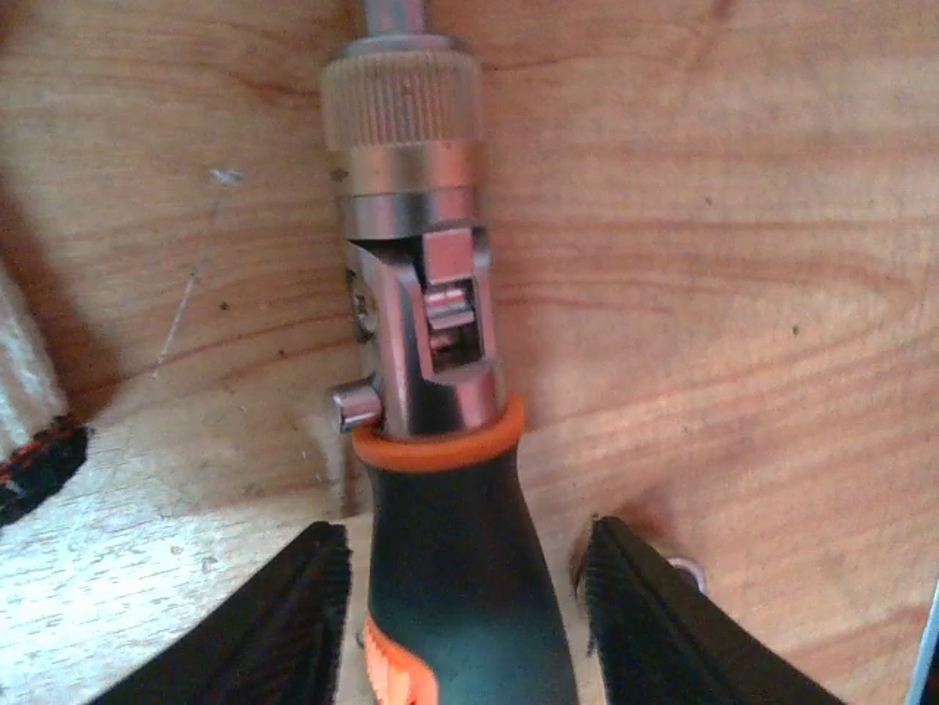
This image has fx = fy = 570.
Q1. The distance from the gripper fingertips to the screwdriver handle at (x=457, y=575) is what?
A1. Around 1.3 cm to the screwdriver handle at (x=457, y=575).

